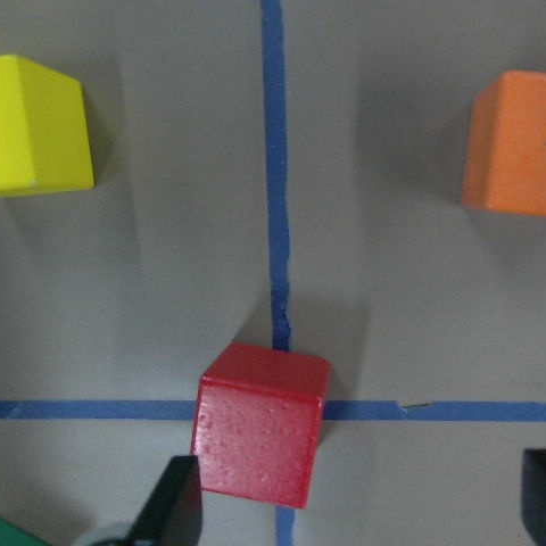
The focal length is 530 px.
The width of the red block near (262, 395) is 4.9 cm.
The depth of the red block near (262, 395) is 20.8 cm.
